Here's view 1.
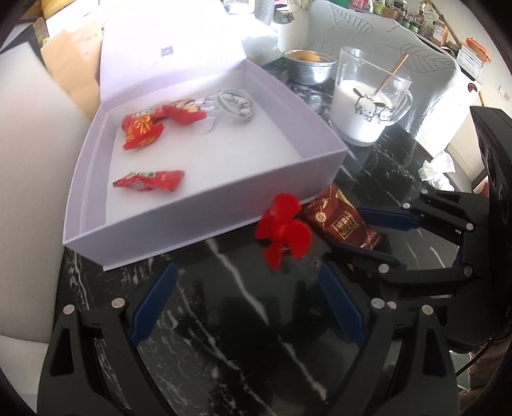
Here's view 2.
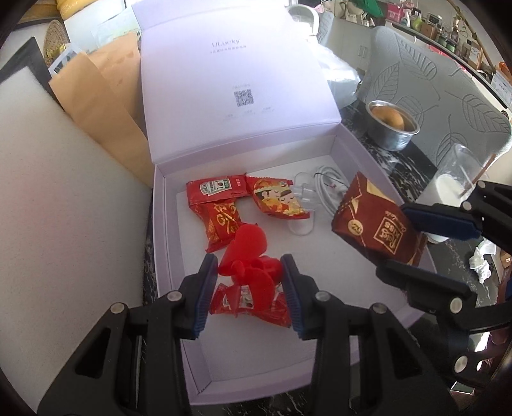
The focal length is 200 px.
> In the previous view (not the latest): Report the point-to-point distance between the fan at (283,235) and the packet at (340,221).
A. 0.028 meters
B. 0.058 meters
B. 0.058 meters
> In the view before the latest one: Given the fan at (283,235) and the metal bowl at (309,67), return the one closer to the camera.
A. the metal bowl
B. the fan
B. the fan
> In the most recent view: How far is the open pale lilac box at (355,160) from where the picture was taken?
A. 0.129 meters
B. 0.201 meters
B. 0.201 meters
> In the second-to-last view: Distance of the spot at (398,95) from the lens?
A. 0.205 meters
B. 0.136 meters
B. 0.136 meters
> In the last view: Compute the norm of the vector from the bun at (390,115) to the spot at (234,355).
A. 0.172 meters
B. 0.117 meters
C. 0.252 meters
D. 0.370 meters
D. 0.370 meters
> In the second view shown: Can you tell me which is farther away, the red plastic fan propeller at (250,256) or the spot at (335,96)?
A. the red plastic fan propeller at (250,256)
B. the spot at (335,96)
B. the spot at (335,96)
